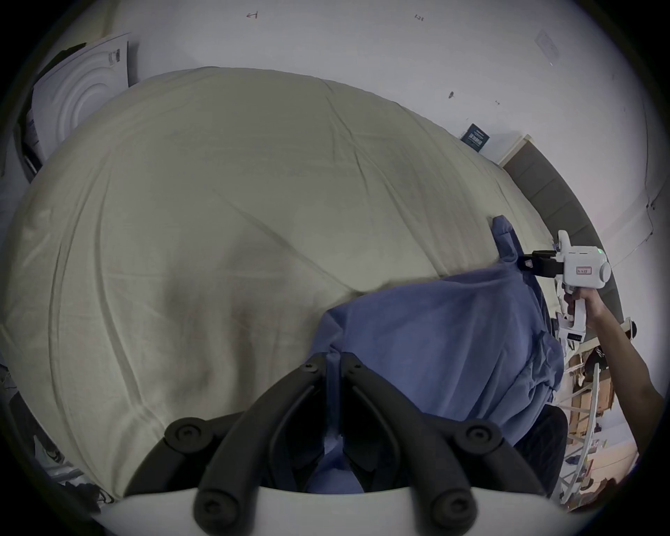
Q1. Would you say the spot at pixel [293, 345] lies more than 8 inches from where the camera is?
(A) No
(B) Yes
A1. (A) No

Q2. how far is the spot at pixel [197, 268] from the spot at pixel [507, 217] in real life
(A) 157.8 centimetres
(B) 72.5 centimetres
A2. (B) 72.5 centimetres

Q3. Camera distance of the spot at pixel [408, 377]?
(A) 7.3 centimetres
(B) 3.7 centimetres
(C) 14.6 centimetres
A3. (C) 14.6 centimetres

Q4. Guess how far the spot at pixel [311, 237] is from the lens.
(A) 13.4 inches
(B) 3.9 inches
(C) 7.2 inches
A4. (C) 7.2 inches

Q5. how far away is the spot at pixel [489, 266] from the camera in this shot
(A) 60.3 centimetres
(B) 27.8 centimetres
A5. (B) 27.8 centimetres

